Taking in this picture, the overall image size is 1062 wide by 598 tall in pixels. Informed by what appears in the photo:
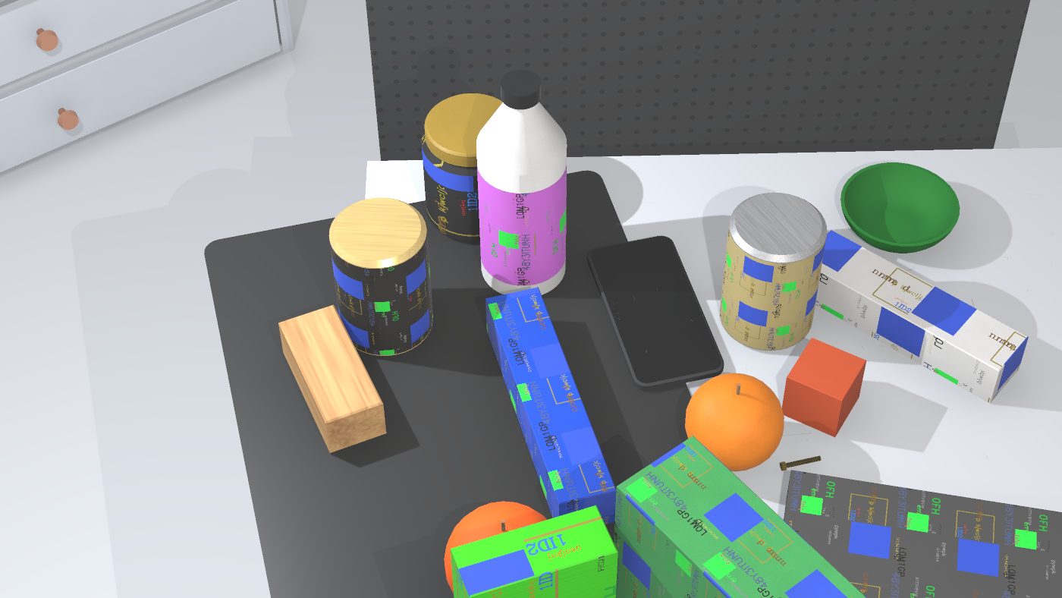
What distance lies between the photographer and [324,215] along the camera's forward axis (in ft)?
7.966

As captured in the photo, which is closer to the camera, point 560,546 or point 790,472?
point 560,546

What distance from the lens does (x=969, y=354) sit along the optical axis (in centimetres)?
139.3

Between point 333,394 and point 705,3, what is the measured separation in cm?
61.0

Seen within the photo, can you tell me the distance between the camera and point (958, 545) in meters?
1.290

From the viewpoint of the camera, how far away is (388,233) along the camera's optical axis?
1382 millimetres

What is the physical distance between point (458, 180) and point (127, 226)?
106.0 centimetres

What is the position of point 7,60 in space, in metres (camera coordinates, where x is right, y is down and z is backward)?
(-0.672, -0.306, -2.349)

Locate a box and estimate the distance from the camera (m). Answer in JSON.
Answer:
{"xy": [548, 405], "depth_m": 1.360}

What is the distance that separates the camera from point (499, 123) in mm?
1376

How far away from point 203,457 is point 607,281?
83.8 cm

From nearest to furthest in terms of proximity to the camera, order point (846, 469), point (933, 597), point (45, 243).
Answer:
1. point (933, 597)
2. point (846, 469)
3. point (45, 243)

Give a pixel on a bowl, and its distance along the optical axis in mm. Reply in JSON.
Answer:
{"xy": [899, 207], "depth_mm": 1547}

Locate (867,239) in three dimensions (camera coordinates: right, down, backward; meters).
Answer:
(0.274, -0.049, -1.494)

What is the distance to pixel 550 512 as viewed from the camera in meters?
1.345

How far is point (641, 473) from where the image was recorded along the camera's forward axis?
1098 millimetres

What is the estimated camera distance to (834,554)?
1285mm

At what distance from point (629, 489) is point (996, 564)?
33.4cm

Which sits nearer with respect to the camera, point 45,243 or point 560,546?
point 560,546
